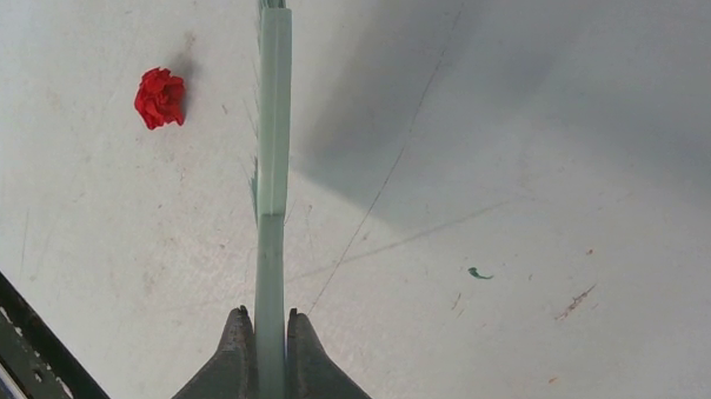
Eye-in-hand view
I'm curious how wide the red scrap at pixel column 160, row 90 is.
Around 3.0 cm.
